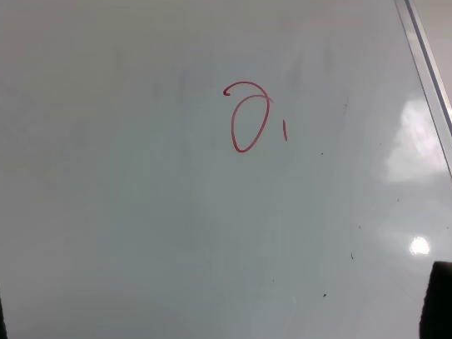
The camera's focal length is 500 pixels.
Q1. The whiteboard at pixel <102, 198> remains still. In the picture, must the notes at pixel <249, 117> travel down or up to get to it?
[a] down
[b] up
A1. a

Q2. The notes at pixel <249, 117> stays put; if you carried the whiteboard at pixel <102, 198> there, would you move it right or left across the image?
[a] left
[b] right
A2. b

